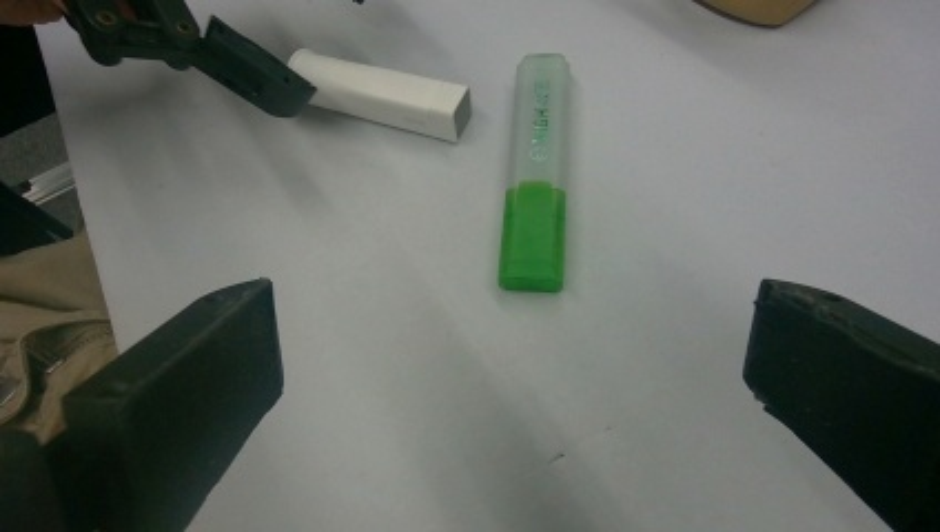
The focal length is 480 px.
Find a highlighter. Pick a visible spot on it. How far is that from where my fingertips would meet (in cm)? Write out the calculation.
Where the fingertips would meet: pixel (507, 293), depth ≈ 11.2 cm
Highlighter: pixel (535, 167), depth ≈ 19.4 cm
Ahead = object depth - fingertip depth = 19.4 - 11.2 = 8.2 cm
Right of the fingertips ≈ 1.8 cm
Down from the fingertips ≈ -4.6 cm
Straight-line distance = √(ahead² + right² + down²) = √(8.2² + 1.8² + (-4.6)²) = 9.6 cm
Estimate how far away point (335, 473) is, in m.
0.160
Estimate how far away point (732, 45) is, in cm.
23.3
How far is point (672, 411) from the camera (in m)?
0.156
